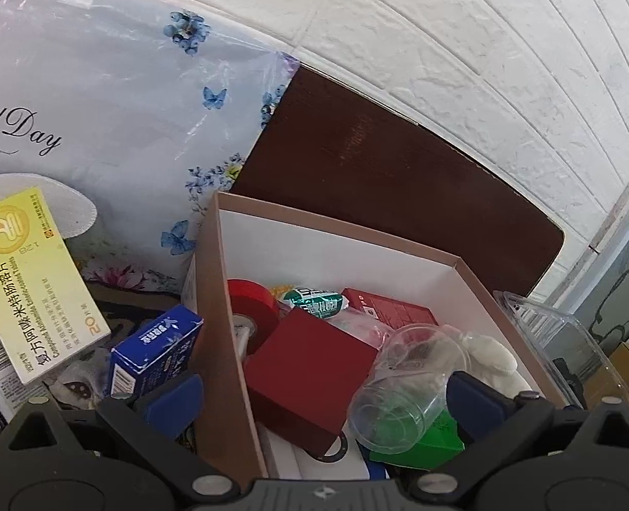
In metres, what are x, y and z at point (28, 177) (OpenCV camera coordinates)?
(-0.229, -0.067, 0.239)

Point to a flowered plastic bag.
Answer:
[73, 103]

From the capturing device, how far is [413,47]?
1.060ft

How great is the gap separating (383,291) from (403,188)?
0.124m

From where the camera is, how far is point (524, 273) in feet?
1.693

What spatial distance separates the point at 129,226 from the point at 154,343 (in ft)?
0.582

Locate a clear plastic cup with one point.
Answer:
(404,391)

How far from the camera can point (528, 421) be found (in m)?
0.075

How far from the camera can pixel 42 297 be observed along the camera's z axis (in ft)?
0.602

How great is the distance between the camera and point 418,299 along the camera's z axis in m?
0.456

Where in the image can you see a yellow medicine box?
(26, 283)

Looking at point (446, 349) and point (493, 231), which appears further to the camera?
point (493, 231)

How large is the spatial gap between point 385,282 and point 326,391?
0.220 m

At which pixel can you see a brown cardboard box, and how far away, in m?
(221, 324), 0.205 m

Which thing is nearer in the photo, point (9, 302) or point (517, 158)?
point (9, 302)

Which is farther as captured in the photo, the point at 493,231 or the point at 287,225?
the point at 493,231

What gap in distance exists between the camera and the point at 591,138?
47.0 centimetres

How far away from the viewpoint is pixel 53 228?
20.4 cm

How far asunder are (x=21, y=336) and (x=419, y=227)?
1.236 ft

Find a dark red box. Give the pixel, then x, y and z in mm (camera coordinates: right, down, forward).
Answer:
(309, 380), at (-3, 76, 223)

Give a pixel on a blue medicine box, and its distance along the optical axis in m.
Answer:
[155, 350], 0.162 m

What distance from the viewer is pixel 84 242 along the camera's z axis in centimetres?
29.8

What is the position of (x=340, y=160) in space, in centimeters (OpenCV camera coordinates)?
(2.3, -8.5, 33.4)
